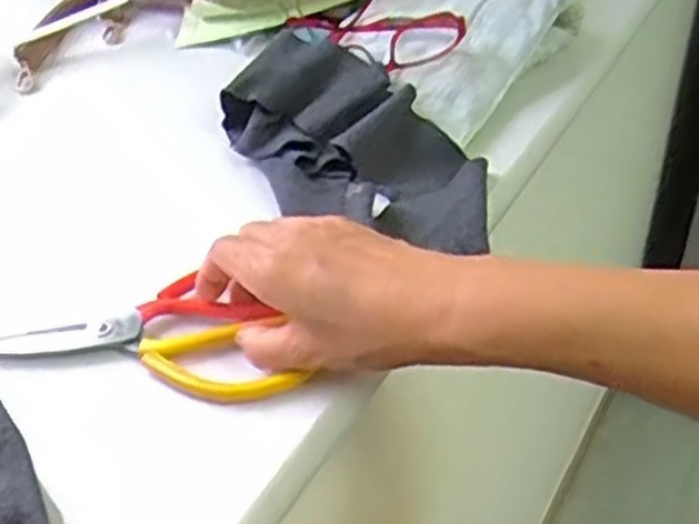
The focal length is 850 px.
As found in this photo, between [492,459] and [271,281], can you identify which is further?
[492,459]

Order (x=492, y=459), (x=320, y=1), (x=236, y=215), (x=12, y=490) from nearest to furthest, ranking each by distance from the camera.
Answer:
(x=12, y=490), (x=236, y=215), (x=320, y=1), (x=492, y=459)

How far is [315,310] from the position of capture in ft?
1.303

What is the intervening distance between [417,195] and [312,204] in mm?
69

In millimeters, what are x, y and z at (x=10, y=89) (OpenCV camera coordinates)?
(-284, -145, 704)

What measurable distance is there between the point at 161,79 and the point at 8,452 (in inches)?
16.75

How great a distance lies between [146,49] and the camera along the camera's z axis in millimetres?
759

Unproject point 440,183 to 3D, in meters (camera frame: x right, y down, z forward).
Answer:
(0.059, -0.051, 0.560)

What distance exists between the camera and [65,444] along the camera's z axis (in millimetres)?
431

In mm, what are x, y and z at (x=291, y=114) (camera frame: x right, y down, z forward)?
(-42, -106, 615)

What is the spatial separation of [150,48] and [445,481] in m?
0.885

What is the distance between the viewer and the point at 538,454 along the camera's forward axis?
129.9cm

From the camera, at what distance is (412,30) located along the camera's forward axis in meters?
0.648

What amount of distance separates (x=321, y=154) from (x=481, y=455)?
0.880 metres

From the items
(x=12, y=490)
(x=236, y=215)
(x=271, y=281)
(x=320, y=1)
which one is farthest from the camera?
(x=320, y=1)

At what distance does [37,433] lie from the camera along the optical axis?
1.436 ft

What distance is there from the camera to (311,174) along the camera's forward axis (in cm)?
57.3

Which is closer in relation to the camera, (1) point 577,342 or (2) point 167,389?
(1) point 577,342

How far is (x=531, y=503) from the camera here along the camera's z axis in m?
1.369

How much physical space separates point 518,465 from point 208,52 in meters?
0.856

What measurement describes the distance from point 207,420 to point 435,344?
0.126 m

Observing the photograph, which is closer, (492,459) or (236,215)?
(236,215)

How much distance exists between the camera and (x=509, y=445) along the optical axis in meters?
1.307
